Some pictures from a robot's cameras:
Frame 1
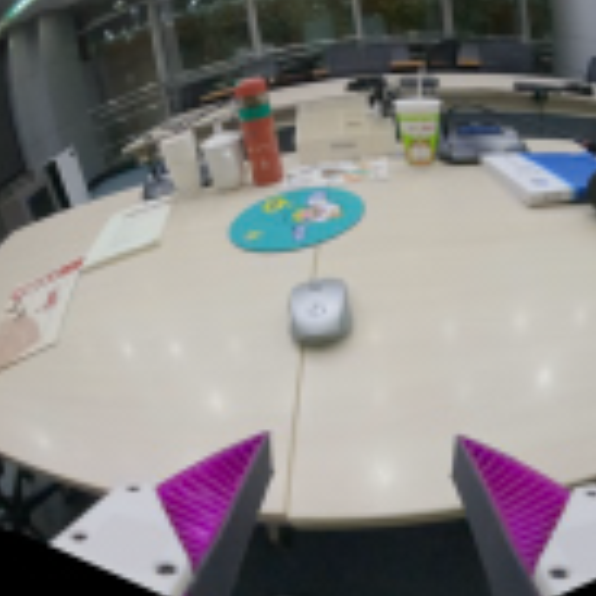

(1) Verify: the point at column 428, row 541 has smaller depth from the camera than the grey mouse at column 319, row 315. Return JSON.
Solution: {"answer": false}
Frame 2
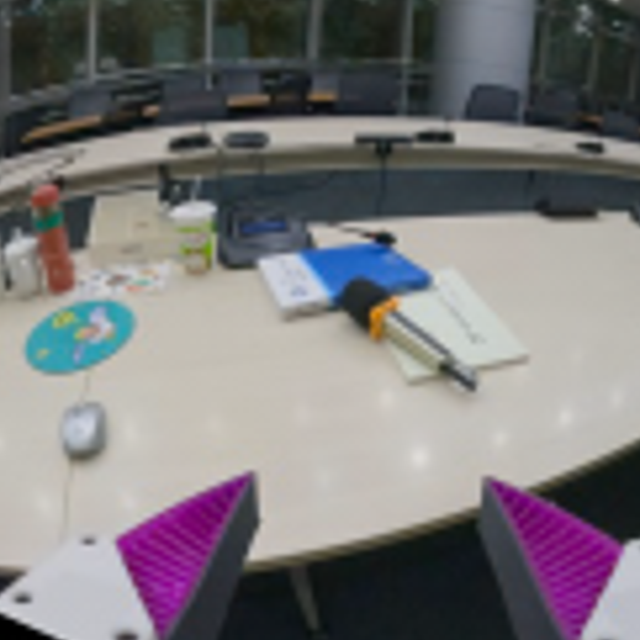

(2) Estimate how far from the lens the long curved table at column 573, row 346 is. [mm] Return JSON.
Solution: {"answer_mm": 713}
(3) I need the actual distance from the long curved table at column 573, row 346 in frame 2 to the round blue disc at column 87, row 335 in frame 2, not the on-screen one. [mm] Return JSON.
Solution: {"answer_mm": 844}
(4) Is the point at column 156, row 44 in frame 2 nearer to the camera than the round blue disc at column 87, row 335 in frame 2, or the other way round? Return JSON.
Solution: {"answer": "round blue disc at column 87, row 335 in frame 2"}
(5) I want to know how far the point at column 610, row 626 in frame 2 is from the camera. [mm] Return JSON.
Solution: {"answer_mm": 61}
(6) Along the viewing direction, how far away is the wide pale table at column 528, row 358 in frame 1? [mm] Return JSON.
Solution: {"answer_mm": 291}
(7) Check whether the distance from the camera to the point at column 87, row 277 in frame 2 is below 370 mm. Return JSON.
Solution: {"answer": false}
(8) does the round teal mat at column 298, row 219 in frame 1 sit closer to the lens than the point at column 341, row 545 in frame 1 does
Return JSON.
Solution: {"answer": true}
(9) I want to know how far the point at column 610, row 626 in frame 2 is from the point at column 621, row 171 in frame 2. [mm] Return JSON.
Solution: {"answer_mm": 3123}
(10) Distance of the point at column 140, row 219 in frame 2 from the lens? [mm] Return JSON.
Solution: {"answer_mm": 992}
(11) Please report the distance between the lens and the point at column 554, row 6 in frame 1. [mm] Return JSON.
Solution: {"answer_mm": 2482}
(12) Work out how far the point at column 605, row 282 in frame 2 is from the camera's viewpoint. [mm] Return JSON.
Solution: {"answer_mm": 919}
